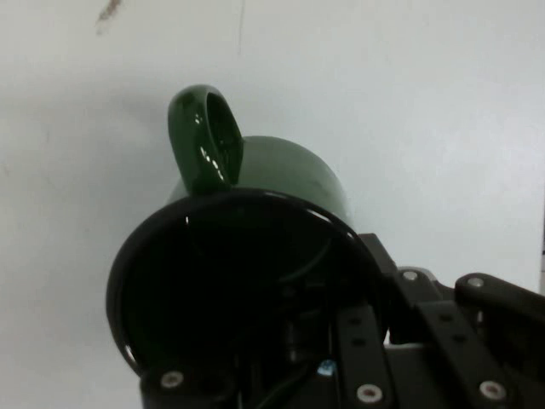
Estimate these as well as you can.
Input: Estimate the distance from the camera to the spot at (416, 248). Roughly is fine.
Output: 29 centimeters
Input: Estimate the distance from the camera to the spot at (458, 363). Roughly is fine.
Output: 10 centimeters
Input: Estimate the distance from the camera to the spot at (225, 77). Roughly is fine.
Output: 28 centimeters
Input: Estimate the distance from the camera to the spot at (270, 67). Roughly is fine.
Output: 27 centimeters
Input: Estimate the distance from the camera to the spot at (8, 118). Roughly is fine.
Output: 28 centimeters
Input: Estimate the distance from the camera to the spot at (339, 161). Roughly is fine.
Output: 28 centimeters
Input: Guess how far the spot at (112, 307) is from the lens. Roughly is fine.
Output: 15 centimeters
Input: How far off is the spot at (270, 67) from the spot at (339, 161)? Roughly is fine.
Output: 6 centimeters
